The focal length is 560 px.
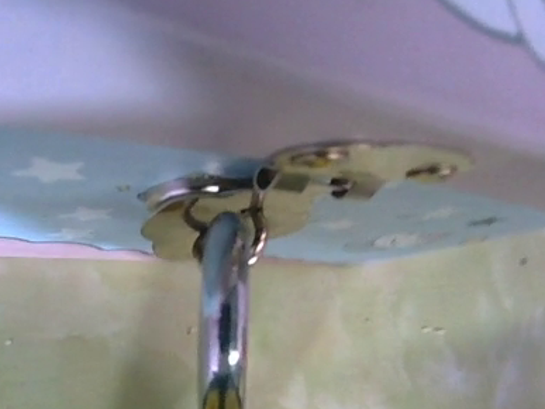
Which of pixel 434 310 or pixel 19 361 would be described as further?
pixel 434 310

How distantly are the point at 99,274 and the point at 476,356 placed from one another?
12.6 centimetres

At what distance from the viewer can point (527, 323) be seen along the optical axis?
0.653 ft

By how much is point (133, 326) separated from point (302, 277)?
0.046 meters

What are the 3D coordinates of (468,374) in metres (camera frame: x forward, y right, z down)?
(0.168, 0.059, 0.051)

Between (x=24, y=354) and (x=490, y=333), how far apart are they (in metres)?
0.147

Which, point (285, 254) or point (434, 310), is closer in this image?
point (285, 254)

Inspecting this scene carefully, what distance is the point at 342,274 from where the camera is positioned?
14.2 centimetres

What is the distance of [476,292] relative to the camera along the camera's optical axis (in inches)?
7.15

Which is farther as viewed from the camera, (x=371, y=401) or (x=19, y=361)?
(x=371, y=401)

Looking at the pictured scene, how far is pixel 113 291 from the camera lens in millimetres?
100

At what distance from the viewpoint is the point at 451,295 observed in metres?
0.172

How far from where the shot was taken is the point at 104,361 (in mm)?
95

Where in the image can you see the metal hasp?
(333, 174)

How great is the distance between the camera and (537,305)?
0.677ft

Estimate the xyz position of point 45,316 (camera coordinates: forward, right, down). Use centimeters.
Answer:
(9.0, -3.9, 1.9)

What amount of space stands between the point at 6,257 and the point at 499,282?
16.0cm

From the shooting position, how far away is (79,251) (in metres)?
0.095
